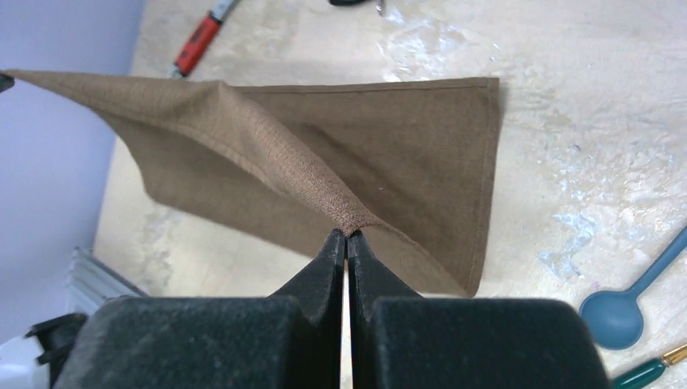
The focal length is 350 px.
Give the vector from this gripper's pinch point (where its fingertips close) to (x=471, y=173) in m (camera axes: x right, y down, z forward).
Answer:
(0.119, -0.041, 0.188)

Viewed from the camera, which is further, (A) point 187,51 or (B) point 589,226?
(A) point 187,51

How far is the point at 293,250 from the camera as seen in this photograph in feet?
1.434

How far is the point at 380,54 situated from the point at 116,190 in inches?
21.90

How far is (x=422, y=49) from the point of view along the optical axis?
1.220 ft

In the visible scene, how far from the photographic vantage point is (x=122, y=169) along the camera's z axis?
647 millimetres

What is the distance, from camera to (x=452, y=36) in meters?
0.357

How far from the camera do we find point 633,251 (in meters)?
0.273

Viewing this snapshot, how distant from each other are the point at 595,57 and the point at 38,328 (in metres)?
0.680

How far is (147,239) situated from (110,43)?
15.33 inches

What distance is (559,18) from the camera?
310 mm

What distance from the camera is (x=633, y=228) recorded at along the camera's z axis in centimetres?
27.4

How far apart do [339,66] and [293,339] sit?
1.391ft

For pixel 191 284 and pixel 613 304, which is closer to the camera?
pixel 613 304

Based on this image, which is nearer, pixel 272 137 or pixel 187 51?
pixel 272 137

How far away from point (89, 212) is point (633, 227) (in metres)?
0.867

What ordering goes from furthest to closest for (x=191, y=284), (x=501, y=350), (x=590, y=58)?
1. (x=191, y=284)
2. (x=590, y=58)
3. (x=501, y=350)

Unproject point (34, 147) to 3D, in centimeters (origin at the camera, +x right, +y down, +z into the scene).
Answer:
(-55.2, -9.3, 60.7)

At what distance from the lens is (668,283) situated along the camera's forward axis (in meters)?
0.261

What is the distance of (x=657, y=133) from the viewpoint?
0.271m

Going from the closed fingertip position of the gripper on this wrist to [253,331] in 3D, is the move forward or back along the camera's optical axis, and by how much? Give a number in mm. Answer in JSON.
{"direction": "back", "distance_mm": 118}

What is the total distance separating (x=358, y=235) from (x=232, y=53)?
0.484 meters

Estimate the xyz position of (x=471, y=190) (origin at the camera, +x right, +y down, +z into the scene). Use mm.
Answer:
(116, -9, 337)

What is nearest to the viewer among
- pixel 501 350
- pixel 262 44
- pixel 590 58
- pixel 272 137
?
pixel 501 350

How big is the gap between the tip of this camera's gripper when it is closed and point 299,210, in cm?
27.9

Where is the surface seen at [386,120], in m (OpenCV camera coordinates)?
(0.040, -0.088, 0.386)

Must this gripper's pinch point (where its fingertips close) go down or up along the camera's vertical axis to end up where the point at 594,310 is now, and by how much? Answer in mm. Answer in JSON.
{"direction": "down", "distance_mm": 72}
